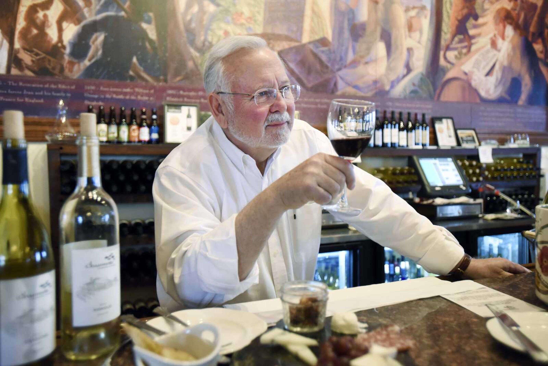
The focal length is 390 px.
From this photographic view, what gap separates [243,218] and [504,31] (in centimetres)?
510

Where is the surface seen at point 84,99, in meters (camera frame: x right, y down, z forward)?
(-1.54, -0.67, 3.13)

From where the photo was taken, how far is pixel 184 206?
1403 millimetres

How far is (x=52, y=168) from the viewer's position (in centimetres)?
268

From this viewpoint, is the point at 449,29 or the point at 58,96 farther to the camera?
the point at 449,29

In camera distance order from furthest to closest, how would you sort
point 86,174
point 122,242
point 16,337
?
1. point 122,242
2. point 86,174
3. point 16,337

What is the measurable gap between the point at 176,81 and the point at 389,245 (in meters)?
2.49

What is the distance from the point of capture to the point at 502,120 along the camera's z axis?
16.0 feet

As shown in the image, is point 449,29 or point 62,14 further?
point 449,29

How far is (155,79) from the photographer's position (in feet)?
11.0

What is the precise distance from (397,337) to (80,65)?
3197 mm

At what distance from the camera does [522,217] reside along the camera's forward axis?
381cm

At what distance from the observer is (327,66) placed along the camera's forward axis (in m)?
3.99

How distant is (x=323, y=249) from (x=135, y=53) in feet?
7.40

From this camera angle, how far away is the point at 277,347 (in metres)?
0.79

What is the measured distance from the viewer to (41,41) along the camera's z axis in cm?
298

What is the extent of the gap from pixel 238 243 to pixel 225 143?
27.7 inches

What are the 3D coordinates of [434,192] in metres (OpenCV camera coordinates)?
(1.54, 0.09, 3.70)

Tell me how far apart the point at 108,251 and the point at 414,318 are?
0.74 metres

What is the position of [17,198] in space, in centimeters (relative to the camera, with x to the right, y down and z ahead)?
(-50, 3, 75)

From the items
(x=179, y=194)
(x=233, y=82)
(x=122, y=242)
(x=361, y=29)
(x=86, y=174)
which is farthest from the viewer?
(x=361, y=29)

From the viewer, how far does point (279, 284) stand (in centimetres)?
168

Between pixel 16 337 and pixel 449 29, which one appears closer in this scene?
pixel 16 337
